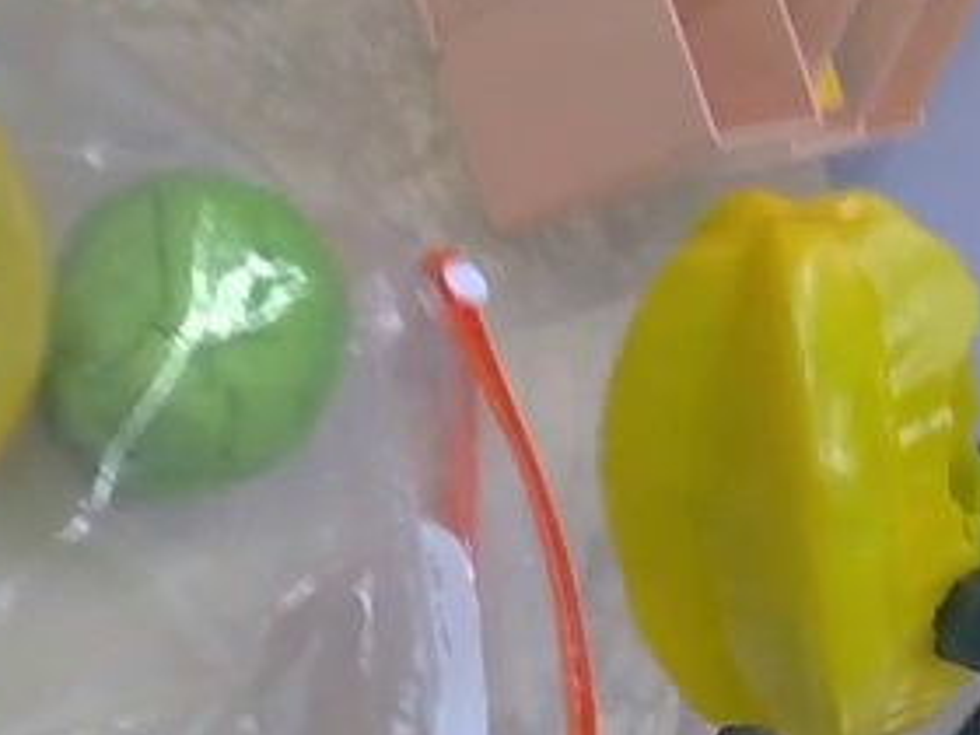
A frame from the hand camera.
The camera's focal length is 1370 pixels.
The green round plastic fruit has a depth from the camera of 28 cm.
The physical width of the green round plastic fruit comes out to 6 cm.
